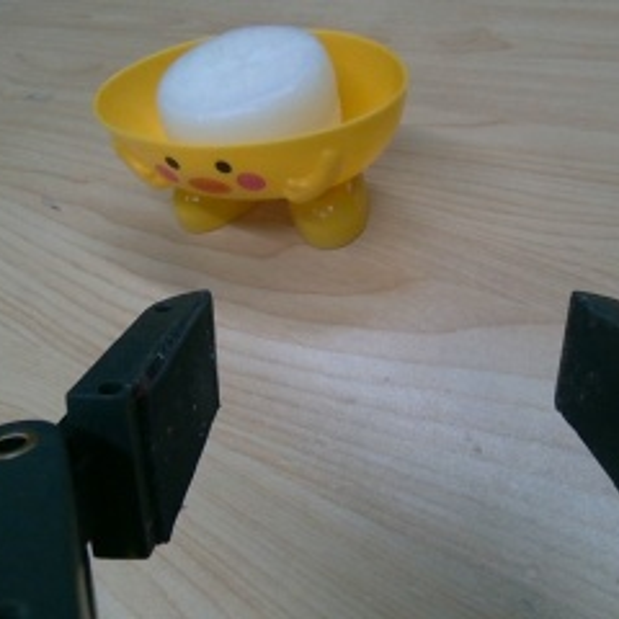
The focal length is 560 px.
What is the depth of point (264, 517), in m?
0.162
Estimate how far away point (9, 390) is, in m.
0.211
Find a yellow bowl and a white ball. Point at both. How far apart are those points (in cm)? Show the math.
Yellow bowl: at (303, 168), depth ~ 18.4 cm
White ball: at (246, 91), depth ~ 18.5 cm
Difference in the image plane ~ 3.2 cm
Depth difference = 18.5 - 18.4 = 0.1 cm
Distance = sqrt(difference in the image plane**2 + depth difference**2) = sqrt(3.2**2 + 0.1**2) = 3.2 cm
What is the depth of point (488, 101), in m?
0.260
